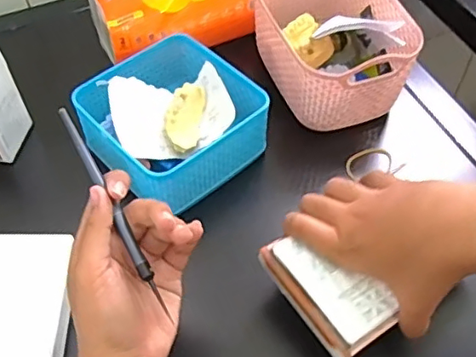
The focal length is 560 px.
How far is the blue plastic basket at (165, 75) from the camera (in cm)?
49.9
